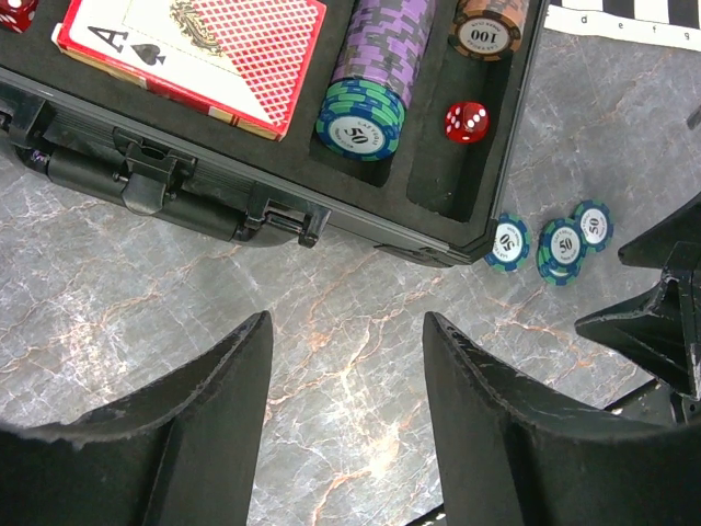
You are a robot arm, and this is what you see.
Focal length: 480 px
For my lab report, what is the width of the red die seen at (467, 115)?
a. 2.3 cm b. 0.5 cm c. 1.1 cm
a
